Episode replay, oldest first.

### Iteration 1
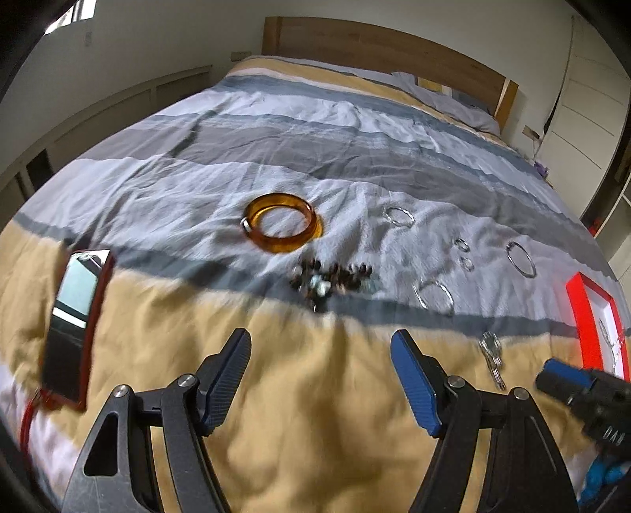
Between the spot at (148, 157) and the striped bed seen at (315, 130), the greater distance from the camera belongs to the striped bed seen at (315, 130).

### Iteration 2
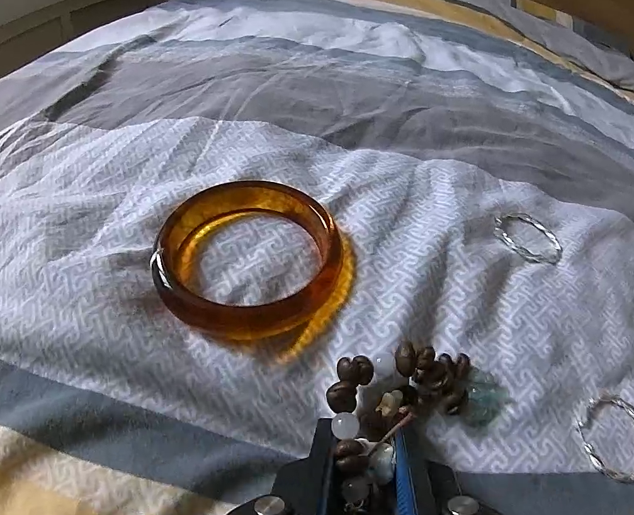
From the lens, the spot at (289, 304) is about 12.7 cm away.
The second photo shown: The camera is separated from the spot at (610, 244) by 18.8 cm.

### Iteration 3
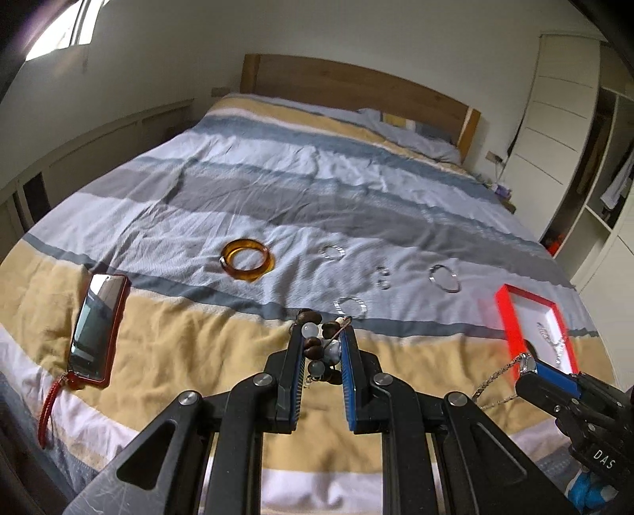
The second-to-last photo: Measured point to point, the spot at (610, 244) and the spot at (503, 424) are 15.8 cm apart.
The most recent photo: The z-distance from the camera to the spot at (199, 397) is 6.6 cm.

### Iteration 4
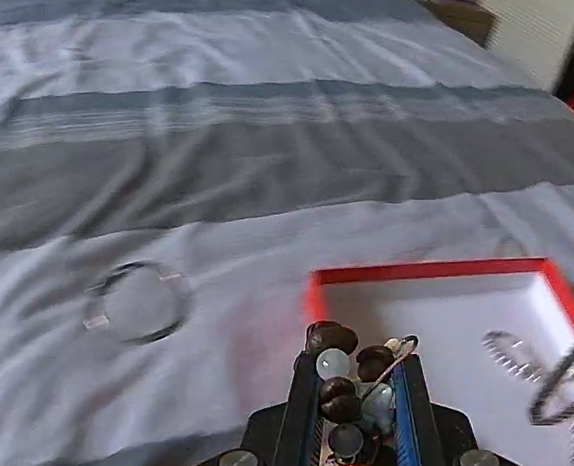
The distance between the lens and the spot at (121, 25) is 73.5 cm.
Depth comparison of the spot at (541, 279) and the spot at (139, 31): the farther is the spot at (139, 31).
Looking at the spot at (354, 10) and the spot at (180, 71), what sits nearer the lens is the spot at (180, 71).

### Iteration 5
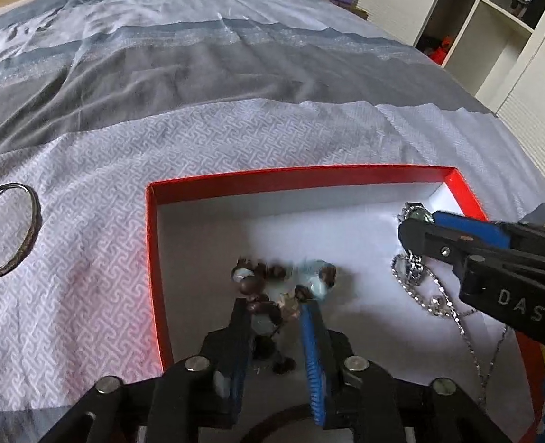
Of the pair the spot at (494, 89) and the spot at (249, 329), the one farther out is the spot at (494, 89).

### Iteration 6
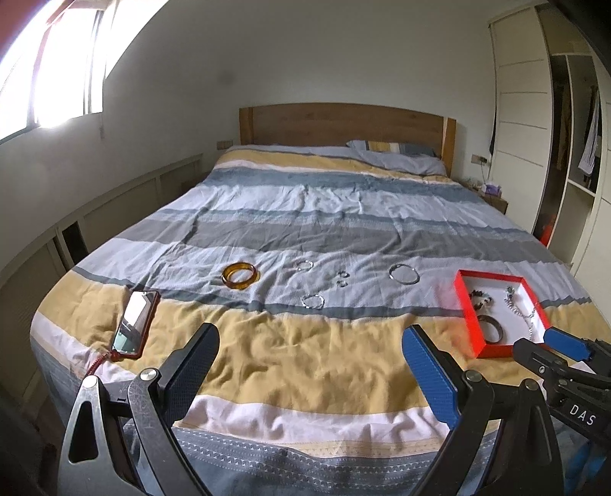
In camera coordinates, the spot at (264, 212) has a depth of 76.6 cm.
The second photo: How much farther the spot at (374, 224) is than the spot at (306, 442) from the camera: 7.2 cm.
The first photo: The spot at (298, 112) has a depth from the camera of 51.2 cm.
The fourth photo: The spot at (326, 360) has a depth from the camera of 10.9 cm.
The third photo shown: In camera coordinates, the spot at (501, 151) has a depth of 154.1 cm.
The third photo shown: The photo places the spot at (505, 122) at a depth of 135.9 cm.
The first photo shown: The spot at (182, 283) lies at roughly 17.3 cm from the camera.
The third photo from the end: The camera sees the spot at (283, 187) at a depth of 44.8 cm.
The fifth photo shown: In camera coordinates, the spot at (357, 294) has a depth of 15.1 cm.
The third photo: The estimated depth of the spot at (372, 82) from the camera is 132.9 cm.
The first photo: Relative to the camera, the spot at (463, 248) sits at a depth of 25.7 cm.
